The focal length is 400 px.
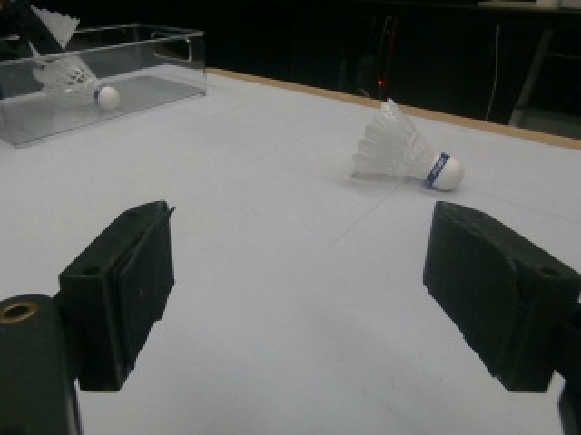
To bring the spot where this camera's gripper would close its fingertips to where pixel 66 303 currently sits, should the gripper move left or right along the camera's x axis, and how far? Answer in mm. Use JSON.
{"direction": "left", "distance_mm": 40}

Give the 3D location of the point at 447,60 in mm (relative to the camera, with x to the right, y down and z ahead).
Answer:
(620, -623, 1596)

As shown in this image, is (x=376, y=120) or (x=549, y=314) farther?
(x=376, y=120)

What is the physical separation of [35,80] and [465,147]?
1.341 feet

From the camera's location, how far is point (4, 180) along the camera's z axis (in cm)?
30.6

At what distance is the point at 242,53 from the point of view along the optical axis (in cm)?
123.2

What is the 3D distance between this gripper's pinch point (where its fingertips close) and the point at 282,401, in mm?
81

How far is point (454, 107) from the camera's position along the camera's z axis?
1643mm

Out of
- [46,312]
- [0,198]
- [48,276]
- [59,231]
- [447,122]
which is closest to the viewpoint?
[46,312]

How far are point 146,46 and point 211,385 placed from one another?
38.6 centimetres

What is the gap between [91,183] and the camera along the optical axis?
305 mm

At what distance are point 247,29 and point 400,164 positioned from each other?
3.526 ft

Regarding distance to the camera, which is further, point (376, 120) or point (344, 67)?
point (344, 67)

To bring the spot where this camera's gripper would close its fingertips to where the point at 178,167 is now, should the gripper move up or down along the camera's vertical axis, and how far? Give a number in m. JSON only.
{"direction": "up", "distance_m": 0.049}

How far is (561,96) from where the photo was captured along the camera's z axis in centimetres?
140.6

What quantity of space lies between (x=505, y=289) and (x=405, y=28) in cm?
185.0

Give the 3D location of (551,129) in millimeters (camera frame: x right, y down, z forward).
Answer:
(928, -315, 1456)

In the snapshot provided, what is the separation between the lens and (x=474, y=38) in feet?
4.90

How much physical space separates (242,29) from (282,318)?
118.7 cm

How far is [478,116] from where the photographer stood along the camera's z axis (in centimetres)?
158.7

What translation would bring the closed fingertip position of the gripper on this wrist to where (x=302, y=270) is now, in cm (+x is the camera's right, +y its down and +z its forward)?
(0.4, 2.4, 11.4)

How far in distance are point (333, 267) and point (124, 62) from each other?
0.33 meters

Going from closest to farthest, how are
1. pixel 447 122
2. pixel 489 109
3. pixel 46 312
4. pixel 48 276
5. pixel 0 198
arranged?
pixel 46 312 → pixel 48 276 → pixel 0 198 → pixel 447 122 → pixel 489 109

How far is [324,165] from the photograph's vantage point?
0.35 m

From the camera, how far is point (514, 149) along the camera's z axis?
0.39m

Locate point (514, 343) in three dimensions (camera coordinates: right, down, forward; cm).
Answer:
(4.2, 2.4, 7.7)

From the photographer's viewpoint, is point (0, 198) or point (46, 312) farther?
point (0, 198)
